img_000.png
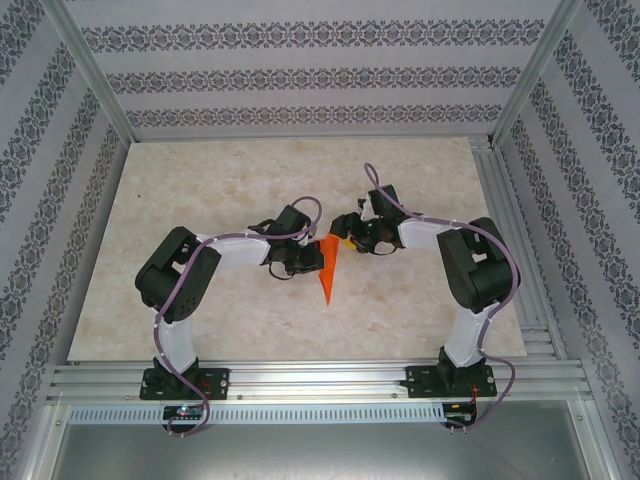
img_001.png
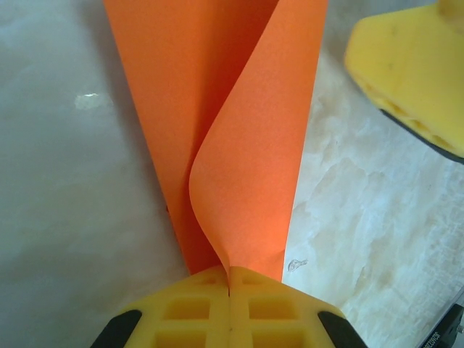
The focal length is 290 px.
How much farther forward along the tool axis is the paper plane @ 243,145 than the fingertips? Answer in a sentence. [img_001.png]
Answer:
The gripper's remaining advance to be level with the paper plane @ 243,145 is 1.6 centimeters.
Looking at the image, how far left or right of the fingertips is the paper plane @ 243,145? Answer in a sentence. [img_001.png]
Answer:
Seen from the wrist camera, the paper plane @ 243,145 is offset from the fingertips by 0.4 centimeters to the right.
